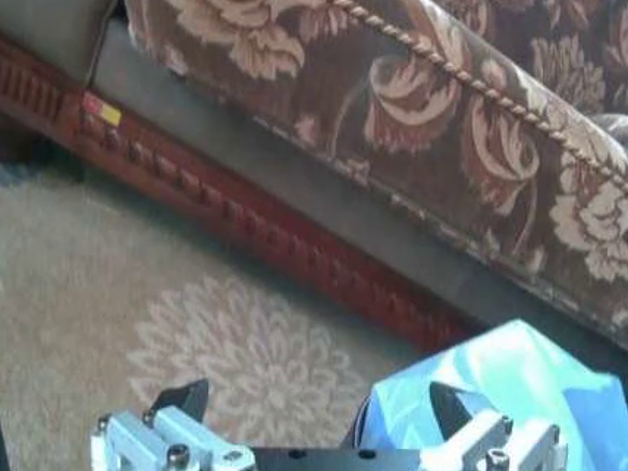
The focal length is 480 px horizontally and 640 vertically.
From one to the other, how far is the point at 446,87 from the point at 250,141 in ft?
0.986

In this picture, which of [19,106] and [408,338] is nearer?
[19,106]

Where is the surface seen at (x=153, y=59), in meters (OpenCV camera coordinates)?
(-0.221, -0.182, 0.648)

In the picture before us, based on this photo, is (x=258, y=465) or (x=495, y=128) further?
(x=495, y=128)

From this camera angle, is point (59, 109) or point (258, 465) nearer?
point (258, 465)

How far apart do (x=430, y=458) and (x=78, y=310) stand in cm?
61.7

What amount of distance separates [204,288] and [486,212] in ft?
1.512

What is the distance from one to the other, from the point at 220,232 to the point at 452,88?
399mm

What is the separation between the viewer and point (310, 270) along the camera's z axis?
82.1 centimetres

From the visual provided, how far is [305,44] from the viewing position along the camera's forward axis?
2.102 ft

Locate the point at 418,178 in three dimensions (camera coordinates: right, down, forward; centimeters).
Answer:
(15.3, -6.3, 70.5)

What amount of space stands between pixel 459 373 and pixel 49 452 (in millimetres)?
424

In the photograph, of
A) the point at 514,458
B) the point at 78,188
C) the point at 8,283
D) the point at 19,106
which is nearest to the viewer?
the point at 514,458

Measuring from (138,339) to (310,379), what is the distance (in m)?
0.285

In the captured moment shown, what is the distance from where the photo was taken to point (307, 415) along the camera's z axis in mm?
732

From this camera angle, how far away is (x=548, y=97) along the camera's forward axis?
74.6 cm

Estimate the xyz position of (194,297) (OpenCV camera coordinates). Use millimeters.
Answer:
(-196, 75, 774)

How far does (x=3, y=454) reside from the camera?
0.215 m

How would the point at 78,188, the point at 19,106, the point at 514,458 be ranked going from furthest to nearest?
1. the point at 78,188
2. the point at 19,106
3. the point at 514,458

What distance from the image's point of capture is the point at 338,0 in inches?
25.14

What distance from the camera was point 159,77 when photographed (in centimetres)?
71.0

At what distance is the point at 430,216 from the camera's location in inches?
28.60

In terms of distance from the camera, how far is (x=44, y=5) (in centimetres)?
66.0
